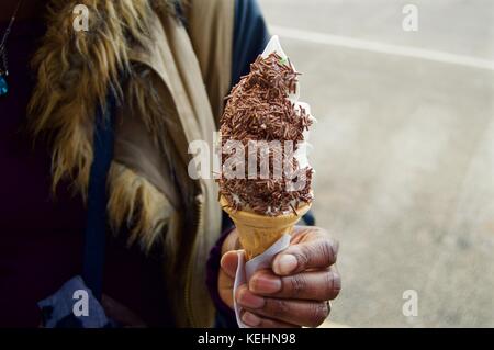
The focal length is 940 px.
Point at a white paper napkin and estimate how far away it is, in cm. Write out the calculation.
Position in the image: (254, 267)
Opposite edges: (235, 314), (285, 234)
Size in the image = √((285 - 235)² + (314 - 234)²) = 94 px
Actual size ≈ 5.9 cm
Depth = focal length × actual size / size in the image = 940 × 5.9 / 94 = 59.0 cm
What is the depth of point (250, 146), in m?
0.57
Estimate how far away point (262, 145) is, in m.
0.57
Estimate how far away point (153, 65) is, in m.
0.69
